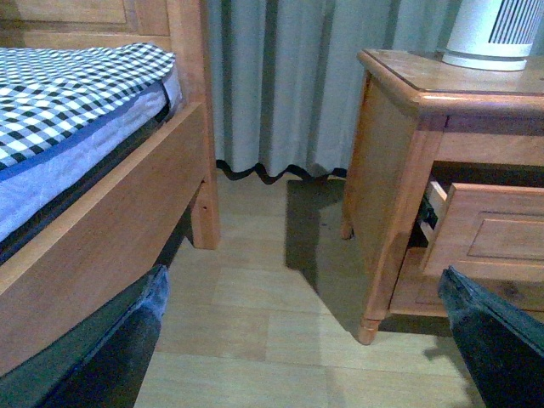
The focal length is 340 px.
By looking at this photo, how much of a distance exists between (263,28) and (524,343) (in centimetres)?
105.3

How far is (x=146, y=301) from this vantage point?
8.5cm

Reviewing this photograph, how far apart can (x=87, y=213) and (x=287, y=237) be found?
2.219 ft

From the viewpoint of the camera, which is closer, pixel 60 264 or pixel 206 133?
pixel 60 264

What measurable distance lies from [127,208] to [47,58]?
303mm

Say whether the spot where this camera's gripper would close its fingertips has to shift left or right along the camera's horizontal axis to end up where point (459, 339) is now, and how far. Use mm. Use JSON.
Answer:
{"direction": "right", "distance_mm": 42}

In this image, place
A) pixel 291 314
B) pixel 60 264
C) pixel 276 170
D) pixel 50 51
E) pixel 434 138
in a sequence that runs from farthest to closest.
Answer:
pixel 276 170 > pixel 291 314 > pixel 50 51 > pixel 434 138 > pixel 60 264

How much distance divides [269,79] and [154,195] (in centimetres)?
69.3

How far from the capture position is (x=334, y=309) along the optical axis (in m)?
0.73

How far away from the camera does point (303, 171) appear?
129.3 cm

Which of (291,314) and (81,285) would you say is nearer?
(81,285)

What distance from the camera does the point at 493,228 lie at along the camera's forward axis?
42.1 centimetres

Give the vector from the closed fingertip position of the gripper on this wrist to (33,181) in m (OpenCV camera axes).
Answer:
(-0.204, -0.044, 0.174)

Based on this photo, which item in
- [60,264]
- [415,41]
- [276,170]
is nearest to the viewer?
[60,264]

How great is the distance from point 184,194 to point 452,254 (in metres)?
0.42

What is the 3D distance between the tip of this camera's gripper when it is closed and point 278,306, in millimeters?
662

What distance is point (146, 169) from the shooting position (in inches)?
17.45

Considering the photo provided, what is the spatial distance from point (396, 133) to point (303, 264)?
0.45 metres

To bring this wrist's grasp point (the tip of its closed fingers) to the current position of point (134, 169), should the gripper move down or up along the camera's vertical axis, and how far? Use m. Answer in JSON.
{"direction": "up", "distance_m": 0.069}

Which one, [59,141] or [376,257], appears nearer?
[59,141]

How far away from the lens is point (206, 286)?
2.559ft

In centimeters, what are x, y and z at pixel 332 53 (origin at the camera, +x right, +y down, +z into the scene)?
(17.3, -44.2, 95.9)

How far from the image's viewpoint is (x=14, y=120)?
0.28 m

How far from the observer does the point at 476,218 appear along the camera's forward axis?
16.46 inches

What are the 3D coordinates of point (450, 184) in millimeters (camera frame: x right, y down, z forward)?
(246, -34, 466)

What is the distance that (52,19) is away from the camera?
612mm

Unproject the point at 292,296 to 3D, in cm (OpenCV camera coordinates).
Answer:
(4.8, 19.6, 76.4)
